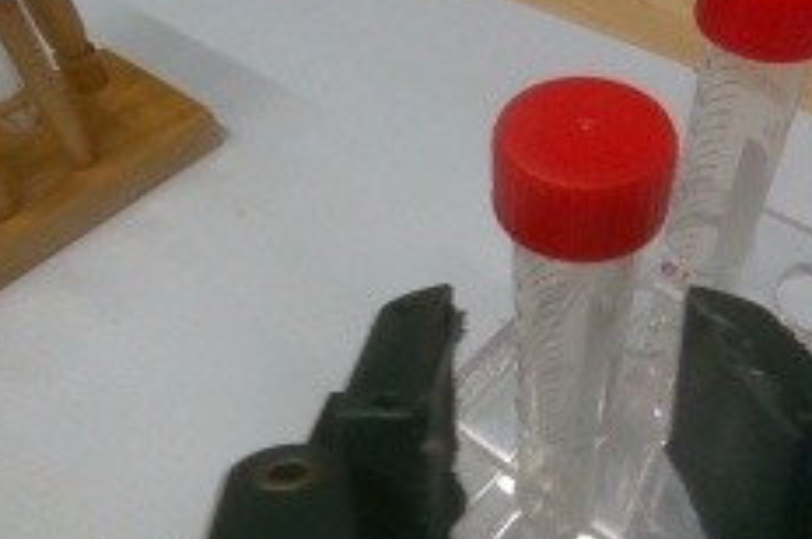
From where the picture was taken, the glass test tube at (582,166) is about 80 mm away.
